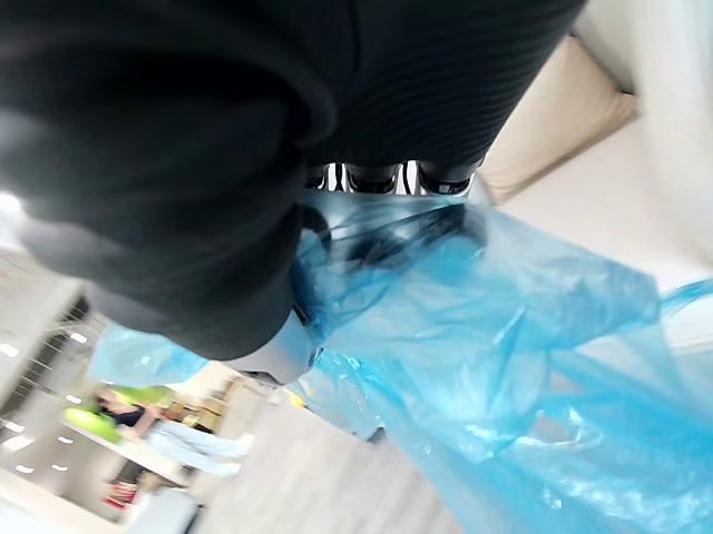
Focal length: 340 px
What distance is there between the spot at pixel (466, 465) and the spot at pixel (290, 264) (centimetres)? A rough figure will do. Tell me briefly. approx 12cm
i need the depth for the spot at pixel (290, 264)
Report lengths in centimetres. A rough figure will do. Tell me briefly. Approximately 7cm.
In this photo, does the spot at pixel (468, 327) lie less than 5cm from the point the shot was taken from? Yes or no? No.
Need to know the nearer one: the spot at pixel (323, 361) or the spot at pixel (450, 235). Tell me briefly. The spot at pixel (450, 235) is nearer.
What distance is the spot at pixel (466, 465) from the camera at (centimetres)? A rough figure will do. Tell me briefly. 14cm.
